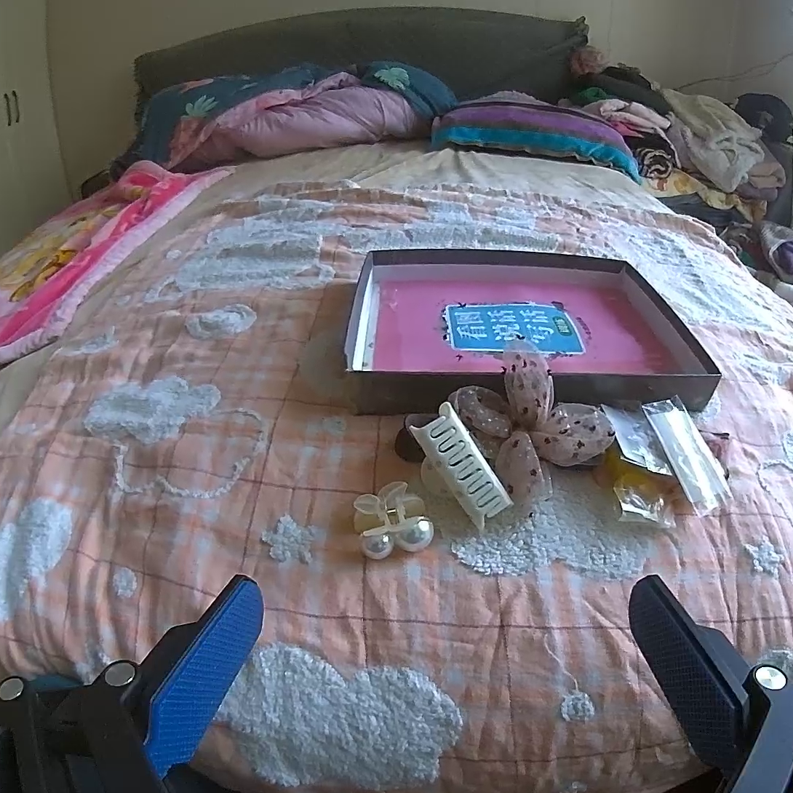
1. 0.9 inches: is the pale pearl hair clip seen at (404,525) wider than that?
yes
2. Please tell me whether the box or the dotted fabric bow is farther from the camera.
the box
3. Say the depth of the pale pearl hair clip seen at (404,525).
~9.9 inches
